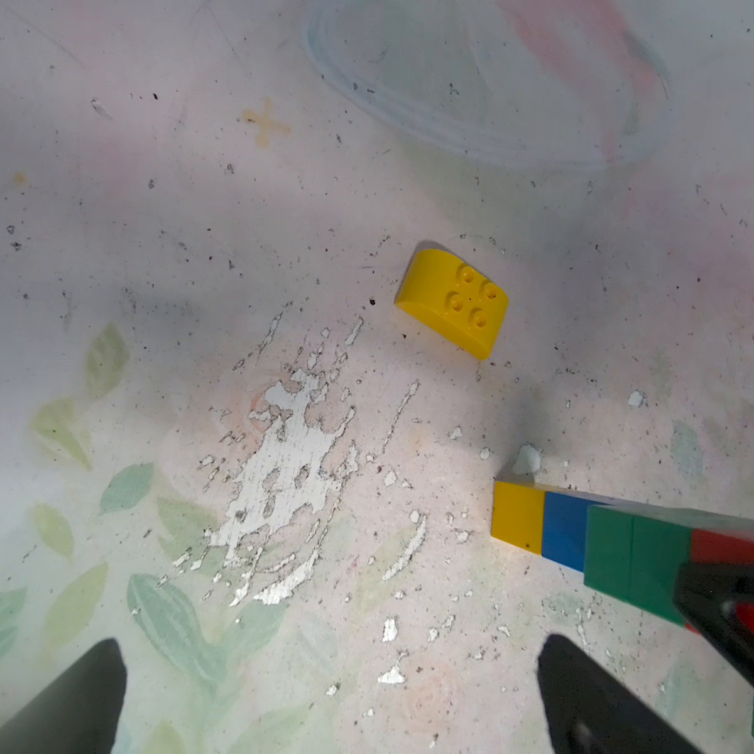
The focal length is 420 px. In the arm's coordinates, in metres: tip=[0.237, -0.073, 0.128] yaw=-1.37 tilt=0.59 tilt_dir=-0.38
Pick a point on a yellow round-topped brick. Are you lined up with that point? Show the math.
Yellow round-topped brick: pixel (447, 294)
Spot straight below the gripper: (247, 519)
Offset right in the image ≈ 0.100 m
Offset up in the image ≈ 0.105 m
Image right, in the arm's axes = (cos(yaw), sin(yaw)) = (cos(-1.37), sin(-1.37)) = (0.199, -0.980)
Image up, in the arm's axes = (-sin(yaw), cos(yaw)) = (0.980, 0.199)
Move = offset right * image right + offset up * image up = 0.100 * (0.199, -0.980) + 0.105 * (0.980, 0.199) = (0.123, -0.077) m
New position = tip + move = (0.237, -0.073) + (0.123, -0.077) = (0.360, -0.150) m
Distance to move = sqrt(0.123^2 + (-0.077)^2) = 0.145 m
Lined up (within 0.02 m)? 0.145 >= 0.02, so no
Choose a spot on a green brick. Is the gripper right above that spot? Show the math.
Green brick: pixel (610, 522)
Spot straight below the gripper: (247, 519)
Offset right in the image ≈ 0.132 m
Offset up in the image ≈ 0.007 m
Image right, in the arm's axes = (cos(yaw), sin(yaw)) = (cos(-1.37), sin(-1.37)) = (0.199, -0.980)
Image up, in the arm's axes = (-sin(yaw), cos(yaw)) = (0.980, 0.199)
Move = offset right * image right + offset up * image up = 0.132 * (0.199, -0.980) + 0.007 * (0.980, 0.199) = (0.033, -0.128) m
New position = tip + move = (0.237, -0.073) + (0.033, -0.128) = (0.270, -0.201) m
Distance to move = sqrt(0.033^2 + (-0.128)^2) = 0.132 m
Lined up (within 0.02 m)? 0.132 >= 0.02, so no
